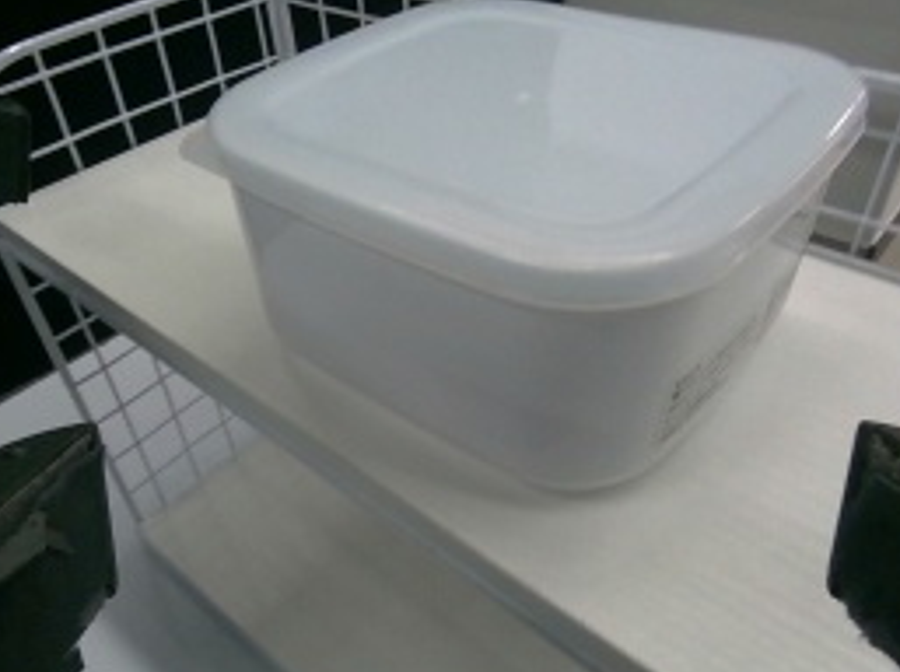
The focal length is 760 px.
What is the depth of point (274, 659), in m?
0.349
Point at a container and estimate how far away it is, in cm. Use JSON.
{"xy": [527, 173], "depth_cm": 14.7}
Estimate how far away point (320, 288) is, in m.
0.175
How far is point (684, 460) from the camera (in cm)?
17.2
